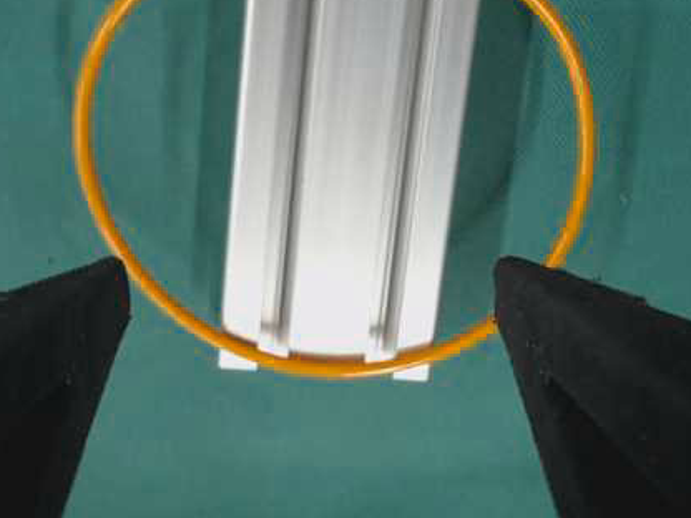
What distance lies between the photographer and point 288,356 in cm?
31.0

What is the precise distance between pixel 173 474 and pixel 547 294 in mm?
238

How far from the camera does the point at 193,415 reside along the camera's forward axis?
13.46 inches

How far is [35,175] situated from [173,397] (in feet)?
0.270

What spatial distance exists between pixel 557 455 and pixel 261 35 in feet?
0.561

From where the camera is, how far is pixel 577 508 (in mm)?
130

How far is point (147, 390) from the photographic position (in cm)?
33.7

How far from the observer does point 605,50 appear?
0.313m

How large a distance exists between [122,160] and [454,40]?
10.2 cm

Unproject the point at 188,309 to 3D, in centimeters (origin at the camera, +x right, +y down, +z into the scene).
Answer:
(-4.8, 1.6, 33.0)

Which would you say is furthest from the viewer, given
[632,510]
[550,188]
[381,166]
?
[550,188]

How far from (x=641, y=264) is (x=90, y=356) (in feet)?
0.764

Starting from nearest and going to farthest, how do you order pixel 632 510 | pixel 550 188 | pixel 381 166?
pixel 632 510
pixel 381 166
pixel 550 188

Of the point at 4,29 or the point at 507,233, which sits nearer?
the point at 4,29

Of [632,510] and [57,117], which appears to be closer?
[632,510]

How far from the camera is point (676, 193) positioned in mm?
330

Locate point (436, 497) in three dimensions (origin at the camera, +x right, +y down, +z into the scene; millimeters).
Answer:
(30, 79, 360)

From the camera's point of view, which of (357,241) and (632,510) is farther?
(357,241)

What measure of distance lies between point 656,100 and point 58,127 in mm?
174

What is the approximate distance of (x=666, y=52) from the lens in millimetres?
315

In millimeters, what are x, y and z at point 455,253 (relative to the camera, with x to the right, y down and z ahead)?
(34, -2, 331)

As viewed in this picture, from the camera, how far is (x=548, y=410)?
0.450ft

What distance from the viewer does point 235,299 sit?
11.85 inches
